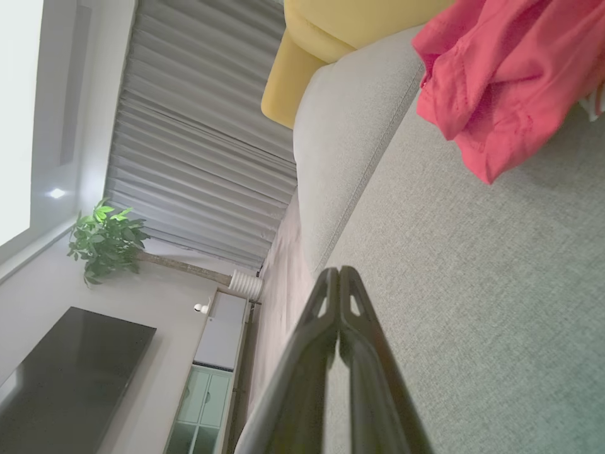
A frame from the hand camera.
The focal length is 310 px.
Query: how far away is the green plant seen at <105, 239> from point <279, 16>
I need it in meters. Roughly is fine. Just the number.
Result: 2.9
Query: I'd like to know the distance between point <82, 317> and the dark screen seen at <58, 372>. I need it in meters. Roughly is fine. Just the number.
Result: 0.5
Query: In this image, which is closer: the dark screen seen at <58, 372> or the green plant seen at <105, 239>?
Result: dark screen
